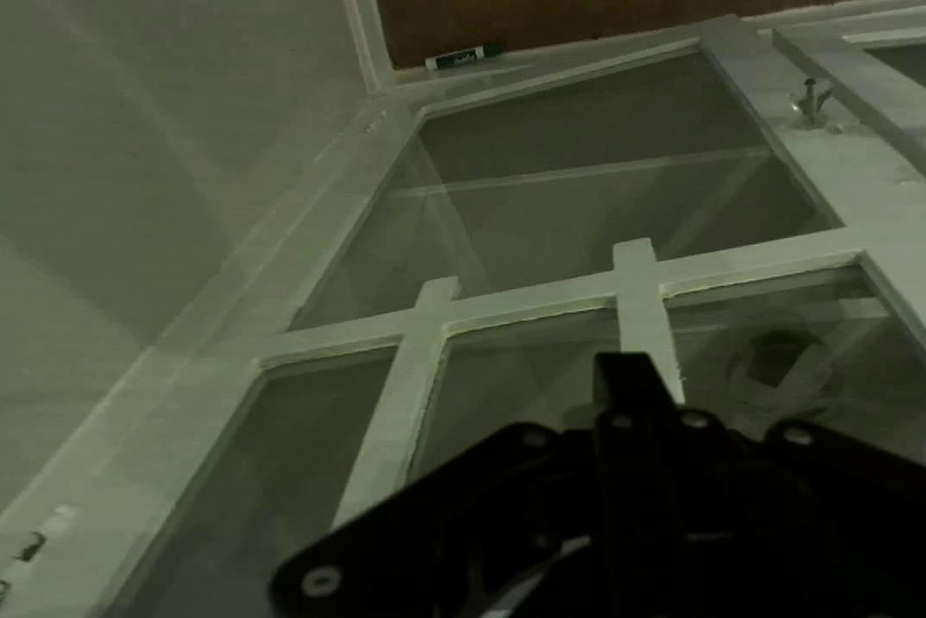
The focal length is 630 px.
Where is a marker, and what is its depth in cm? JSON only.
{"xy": [457, 57], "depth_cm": 98.3}
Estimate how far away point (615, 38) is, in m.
0.949
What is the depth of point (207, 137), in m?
0.488
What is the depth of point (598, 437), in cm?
12.3
